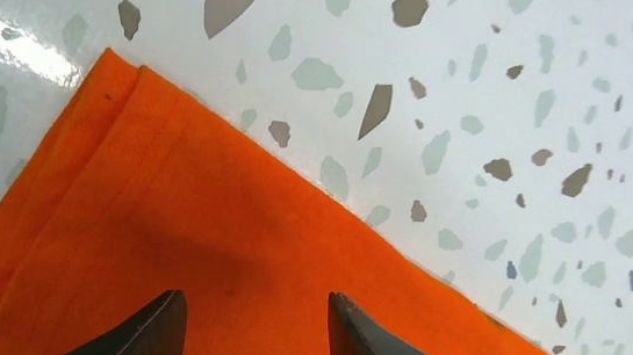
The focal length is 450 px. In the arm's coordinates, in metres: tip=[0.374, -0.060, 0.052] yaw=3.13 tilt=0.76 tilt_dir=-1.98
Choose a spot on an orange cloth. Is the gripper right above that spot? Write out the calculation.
Orange cloth: pixel (142, 198)
Going straight down, the gripper lands at: (228, 275)
Offset right in the picture ~ -0.032 m
Offset up in the picture ~ 0.032 m
Picture right, in the arm's axes = (cos(yaw), sin(yaw)) = (cos(3.13), sin(3.13)) = (-1.000, 0.012)
Picture up, in the arm's axes = (-sin(yaw), cos(yaw)) = (-0.012, -1.000)
Move = offset right * picture right + offset up * picture up = -0.032 * (-1.000, 0.012) + 0.032 * (-0.012, -1.000) = (0.032, -0.032) m
New position = tip + move = (0.374, -0.060) + (0.032, -0.032) = (0.406, -0.092) m
Distance to move = sqrt(0.032**2 + (-0.032)**2) = 0.045 m
Lined up (within 0.02 m)? 0.045 >= 0.02, so no
